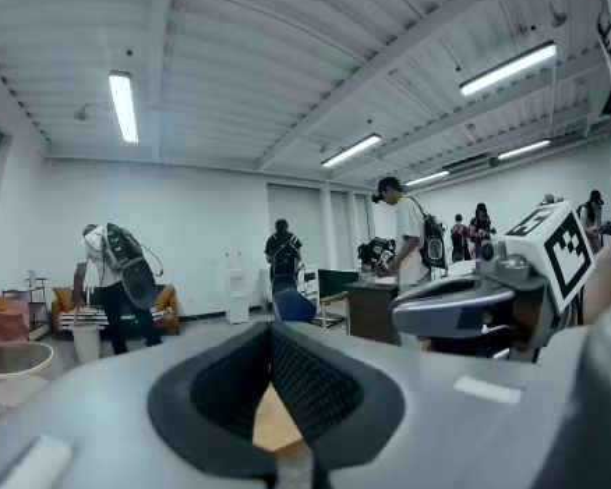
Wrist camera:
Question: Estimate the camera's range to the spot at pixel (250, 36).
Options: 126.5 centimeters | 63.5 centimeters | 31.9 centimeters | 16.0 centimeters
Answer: 126.5 centimeters

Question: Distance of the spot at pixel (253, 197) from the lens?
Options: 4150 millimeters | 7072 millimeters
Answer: 4150 millimeters

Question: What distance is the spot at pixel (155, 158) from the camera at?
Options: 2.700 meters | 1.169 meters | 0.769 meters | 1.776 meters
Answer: 2.700 meters

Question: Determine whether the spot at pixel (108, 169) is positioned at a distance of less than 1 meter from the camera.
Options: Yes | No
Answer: No

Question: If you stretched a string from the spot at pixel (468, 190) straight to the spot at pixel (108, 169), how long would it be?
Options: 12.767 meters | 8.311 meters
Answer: 8.311 meters

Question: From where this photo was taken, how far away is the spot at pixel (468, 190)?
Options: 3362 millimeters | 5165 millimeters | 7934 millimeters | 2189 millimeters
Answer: 5165 millimeters

